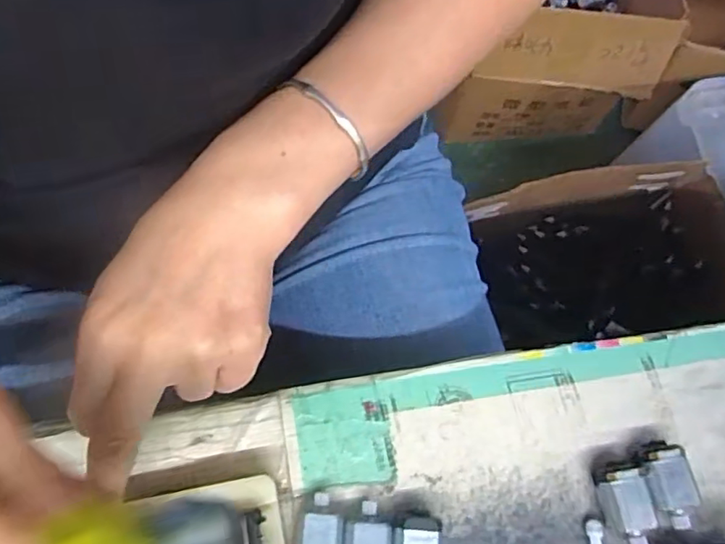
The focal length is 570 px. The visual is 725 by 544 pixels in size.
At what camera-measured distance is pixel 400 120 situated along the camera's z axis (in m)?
0.263

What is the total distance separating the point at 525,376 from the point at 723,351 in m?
0.093

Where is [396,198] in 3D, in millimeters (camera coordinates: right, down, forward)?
(20, -45, 360)

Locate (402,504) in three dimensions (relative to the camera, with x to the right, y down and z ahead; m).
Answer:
(0.016, 0.098, 0.236)

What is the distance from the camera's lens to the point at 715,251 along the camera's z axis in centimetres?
65.7

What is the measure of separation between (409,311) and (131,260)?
0.512 ft

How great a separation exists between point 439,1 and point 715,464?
0.234 metres

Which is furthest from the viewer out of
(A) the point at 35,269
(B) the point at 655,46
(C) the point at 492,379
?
(B) the point at 655,46

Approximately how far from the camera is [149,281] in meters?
0.206

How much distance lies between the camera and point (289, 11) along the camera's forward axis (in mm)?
198

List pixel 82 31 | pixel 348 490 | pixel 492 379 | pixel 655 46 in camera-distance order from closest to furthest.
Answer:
pixel 82 31, pixel 348 490, pixel 492 379, pixel 655 46

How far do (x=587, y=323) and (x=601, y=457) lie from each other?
0.443 metres

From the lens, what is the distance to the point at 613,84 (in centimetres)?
97.4

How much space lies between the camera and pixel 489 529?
0.785ft

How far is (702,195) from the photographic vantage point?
2.175 feet

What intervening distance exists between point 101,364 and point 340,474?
110 mm

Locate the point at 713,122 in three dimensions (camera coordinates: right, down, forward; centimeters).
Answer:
(46.7, -19.8, 81.8)

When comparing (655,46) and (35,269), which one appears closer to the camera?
(35,269)

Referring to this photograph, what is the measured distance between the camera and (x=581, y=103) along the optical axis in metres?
1.040

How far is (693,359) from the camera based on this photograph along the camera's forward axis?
0.893ft

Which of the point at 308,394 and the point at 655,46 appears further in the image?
the point at 655,46

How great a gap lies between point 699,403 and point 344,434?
0.160m
